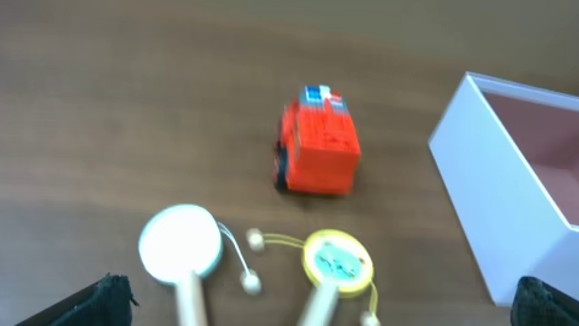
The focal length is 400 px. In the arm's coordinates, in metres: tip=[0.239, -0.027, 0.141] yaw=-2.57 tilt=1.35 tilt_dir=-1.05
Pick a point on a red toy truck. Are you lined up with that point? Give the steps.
Red toy truck: pixel (316, 148)
Going straight down, the gripper lands: below the picture
Offset right in the picture ≈ 0.016 m
Offset up in the picture ≈ 0.173 m
Picture right, in the arm's axes = (cos(yaw), sin(yaw)) = (cos(-2.57), sin(-2.57)) = (-0.841, -0.541)
Picture up, in the arm's axes = (-sin(yaw), cos(yaw)) = (0.541, -0.841)
Move = offset right * picture right + offset up * picture up = 0.016 * (-0.841, -0.541) + 0.173 * (0.541, -0.841) = (0.080, -0.154) m
Target = tip + move = (0.239, -0.027) + (0.080, -0.154) = (0.319, -0.181) m
Length of the move = sqrt(0.080^2 + (-0.154)^2) = 0.174 m
Lined up (within 0.02 m)? 0.174 >= 0.02, so no
